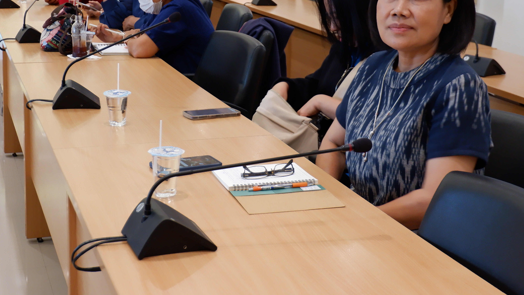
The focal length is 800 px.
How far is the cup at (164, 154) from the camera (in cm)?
172.2
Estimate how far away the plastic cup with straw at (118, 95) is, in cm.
228.1
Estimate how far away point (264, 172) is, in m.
1.82
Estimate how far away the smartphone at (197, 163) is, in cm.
190.1
